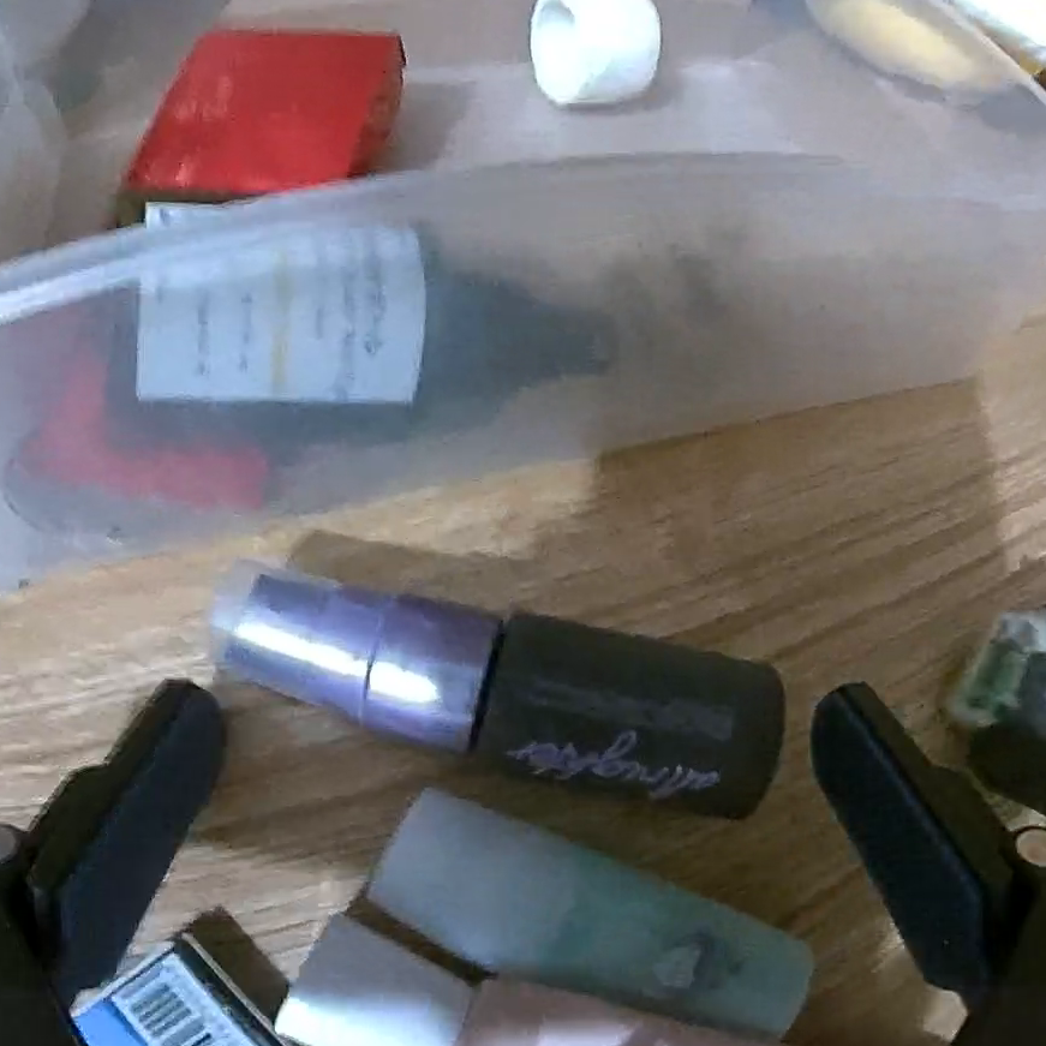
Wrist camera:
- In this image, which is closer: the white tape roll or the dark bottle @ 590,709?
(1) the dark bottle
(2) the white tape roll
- (1) the dark bottle
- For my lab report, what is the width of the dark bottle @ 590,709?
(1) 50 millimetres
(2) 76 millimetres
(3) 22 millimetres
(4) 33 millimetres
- (3) 22 millimetres
